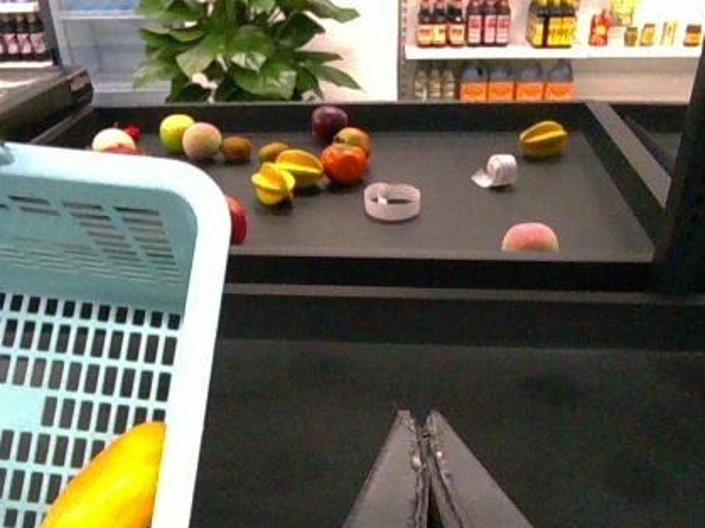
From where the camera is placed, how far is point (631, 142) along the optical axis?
125.3 cm

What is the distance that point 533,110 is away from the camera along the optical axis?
4.879 ft

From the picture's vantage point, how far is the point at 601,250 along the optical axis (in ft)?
3.35

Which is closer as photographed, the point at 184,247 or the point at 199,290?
the point at 199,290

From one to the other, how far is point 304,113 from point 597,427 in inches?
40.85

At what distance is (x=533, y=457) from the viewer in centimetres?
66.8

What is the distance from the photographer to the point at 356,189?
1235 millimetres

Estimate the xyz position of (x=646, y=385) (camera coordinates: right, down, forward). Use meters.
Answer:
(0.332, 0.137, 0.754)

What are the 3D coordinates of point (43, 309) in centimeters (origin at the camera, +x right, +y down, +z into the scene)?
(-24.4, 3.6, 52.5)

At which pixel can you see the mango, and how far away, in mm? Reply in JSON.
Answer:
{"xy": [103, 508], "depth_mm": 416}

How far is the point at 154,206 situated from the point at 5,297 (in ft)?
0.78

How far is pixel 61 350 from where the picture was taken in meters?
0.53

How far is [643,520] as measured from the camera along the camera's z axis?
597 mm

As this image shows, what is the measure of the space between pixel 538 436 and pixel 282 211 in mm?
619

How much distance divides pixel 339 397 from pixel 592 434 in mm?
271

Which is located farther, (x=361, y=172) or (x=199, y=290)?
(x=361, y=172)

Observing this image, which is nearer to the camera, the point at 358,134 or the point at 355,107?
the point at 358,134

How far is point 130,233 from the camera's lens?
402mm
